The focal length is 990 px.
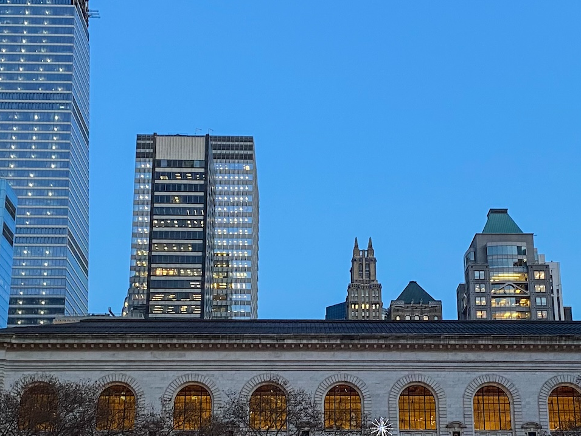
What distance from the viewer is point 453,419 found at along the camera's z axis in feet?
253

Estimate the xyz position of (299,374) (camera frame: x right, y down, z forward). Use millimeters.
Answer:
(740, 12668, 79130)

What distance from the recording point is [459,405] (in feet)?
255

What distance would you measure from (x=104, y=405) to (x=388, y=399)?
73.8 feet

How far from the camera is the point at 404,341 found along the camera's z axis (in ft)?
259

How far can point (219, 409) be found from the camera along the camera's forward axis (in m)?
76.5

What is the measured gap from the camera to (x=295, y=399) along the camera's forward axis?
74014 mm

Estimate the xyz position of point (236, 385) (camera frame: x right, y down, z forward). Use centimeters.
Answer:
(-433, 1345, 7866)

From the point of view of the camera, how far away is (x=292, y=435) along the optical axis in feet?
230

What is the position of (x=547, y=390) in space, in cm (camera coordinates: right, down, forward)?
(2072, 1388, 7801)

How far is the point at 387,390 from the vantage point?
7849cm

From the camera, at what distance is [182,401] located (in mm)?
79110

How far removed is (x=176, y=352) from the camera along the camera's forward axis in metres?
79.5
